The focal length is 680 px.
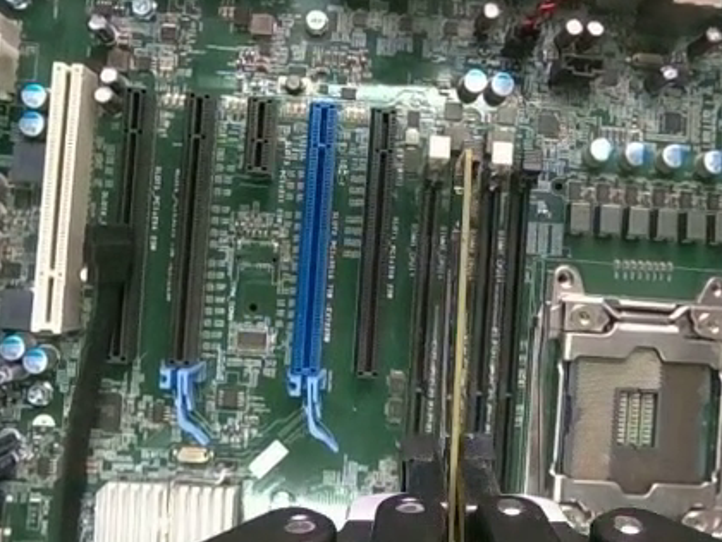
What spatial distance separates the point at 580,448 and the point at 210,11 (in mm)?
199

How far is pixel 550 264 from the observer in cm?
23.5

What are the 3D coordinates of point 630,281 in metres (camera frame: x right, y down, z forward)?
(0.096, 0.004, 0.235)

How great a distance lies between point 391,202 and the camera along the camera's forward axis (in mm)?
233

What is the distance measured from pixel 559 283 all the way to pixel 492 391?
1.75 inches

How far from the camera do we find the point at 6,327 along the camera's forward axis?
0.23 metres

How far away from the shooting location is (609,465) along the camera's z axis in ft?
0.77

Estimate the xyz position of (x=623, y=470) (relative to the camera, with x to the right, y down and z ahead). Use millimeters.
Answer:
(92, 70, 234)

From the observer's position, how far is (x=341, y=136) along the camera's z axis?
9.22 inches

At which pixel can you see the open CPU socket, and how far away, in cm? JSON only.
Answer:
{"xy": [642, 403], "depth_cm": 23.5}

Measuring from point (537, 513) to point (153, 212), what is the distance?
17.0 cm

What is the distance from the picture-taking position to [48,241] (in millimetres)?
220

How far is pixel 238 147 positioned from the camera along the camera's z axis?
0.768 feet

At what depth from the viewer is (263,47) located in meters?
0.23

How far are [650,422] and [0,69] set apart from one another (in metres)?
0.25

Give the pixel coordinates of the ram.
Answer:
(463, 334)
